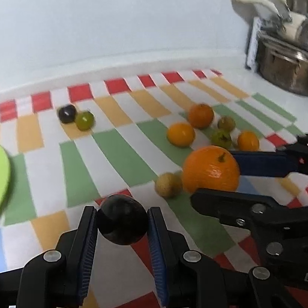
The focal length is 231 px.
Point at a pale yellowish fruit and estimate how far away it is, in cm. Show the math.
Location: (168, 184)
Opposite edges: (167, 172), (169, 198)
Apparent span = sqrt((169 - 167)^2 + (198 - 172)^2) = 26 px
Physical span: about 2.7 cm
Distance from the camera = focal length * physical span / apparent span = 231 * 2.7 / 26 = 24.0 cm
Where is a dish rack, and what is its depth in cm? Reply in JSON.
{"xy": [254, 44], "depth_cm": 53.3}
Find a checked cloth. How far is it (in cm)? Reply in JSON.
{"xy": [87, 170], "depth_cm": 27.0}
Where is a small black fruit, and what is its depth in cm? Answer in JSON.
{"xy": [123, 219], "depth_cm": 11.0}
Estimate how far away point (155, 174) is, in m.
0.264
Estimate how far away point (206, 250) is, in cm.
18.6
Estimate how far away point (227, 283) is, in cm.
6.3
